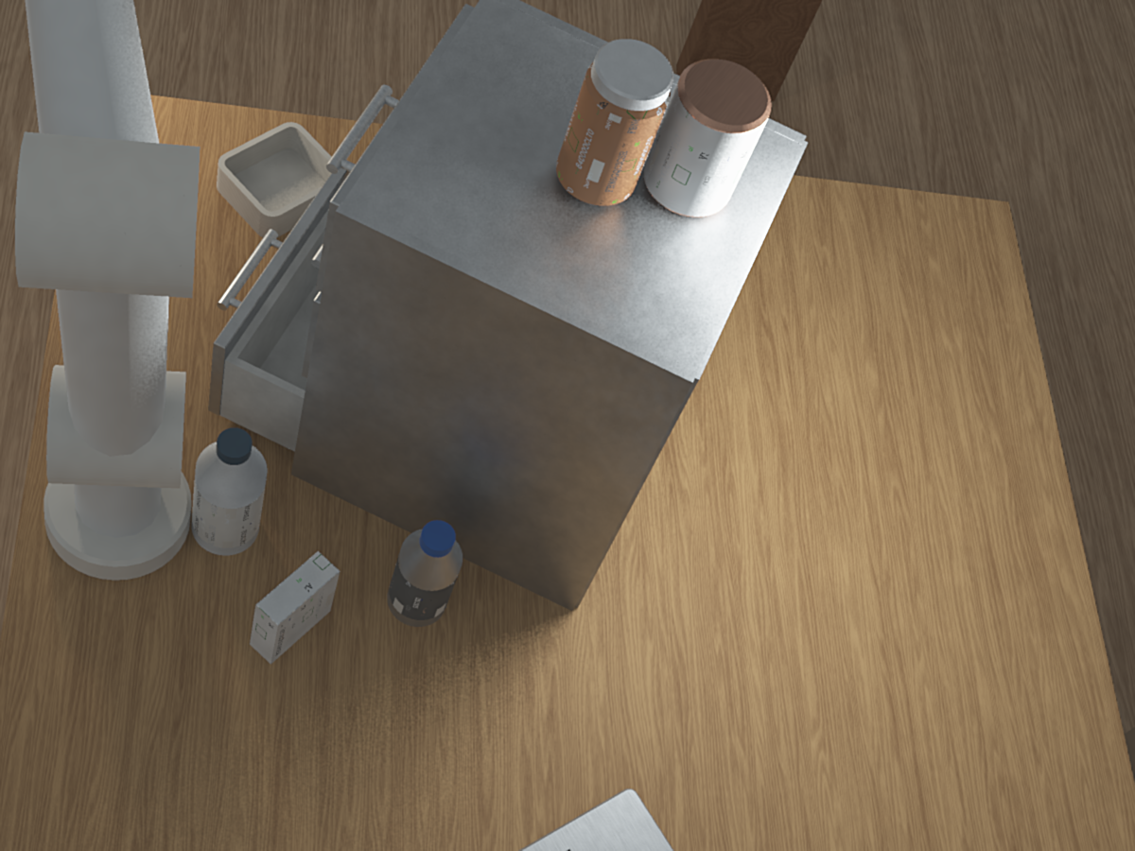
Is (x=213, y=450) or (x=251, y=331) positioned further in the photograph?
(x=251, y=331)

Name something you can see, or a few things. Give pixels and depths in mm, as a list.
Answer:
- can (706,137): 1261 mm

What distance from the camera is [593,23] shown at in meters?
3.079

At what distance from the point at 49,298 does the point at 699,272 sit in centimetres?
149.5

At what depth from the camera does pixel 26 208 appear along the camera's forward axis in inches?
39.75

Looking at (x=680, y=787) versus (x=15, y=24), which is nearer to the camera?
(x=680, y=787)

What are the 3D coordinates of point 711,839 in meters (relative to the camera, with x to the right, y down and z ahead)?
(0.130, 0.372, 1.507)

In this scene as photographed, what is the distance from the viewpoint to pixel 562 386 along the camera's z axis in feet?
4.347

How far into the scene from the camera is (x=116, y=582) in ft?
4.946

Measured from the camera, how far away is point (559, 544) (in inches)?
59.45

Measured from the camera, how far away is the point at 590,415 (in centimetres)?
134.0

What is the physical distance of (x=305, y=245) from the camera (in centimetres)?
161.4

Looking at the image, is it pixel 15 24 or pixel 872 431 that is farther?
pixel 15 24

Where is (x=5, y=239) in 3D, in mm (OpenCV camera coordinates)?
(-858, -284, 2555)

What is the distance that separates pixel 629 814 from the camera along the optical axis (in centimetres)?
148.9

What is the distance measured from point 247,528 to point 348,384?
0.178m

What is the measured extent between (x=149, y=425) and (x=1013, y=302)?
41.07 inches

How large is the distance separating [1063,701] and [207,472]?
0.864 meters
